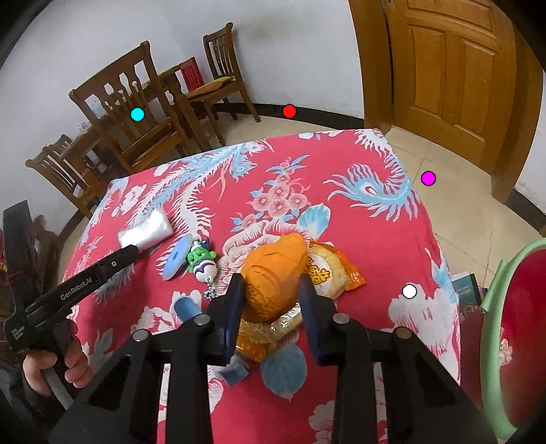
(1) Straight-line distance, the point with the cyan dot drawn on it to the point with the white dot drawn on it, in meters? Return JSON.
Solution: {"value_m": 1.117}
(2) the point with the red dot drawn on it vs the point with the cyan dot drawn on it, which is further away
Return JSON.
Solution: {"value": "point with the red dot drawn on it"}
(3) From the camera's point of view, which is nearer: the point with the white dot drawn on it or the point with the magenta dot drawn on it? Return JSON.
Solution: {"value": "point with the white dot drawn on it"}
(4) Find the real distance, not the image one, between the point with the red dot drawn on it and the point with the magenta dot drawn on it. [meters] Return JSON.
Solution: {"value_m": 1.108}
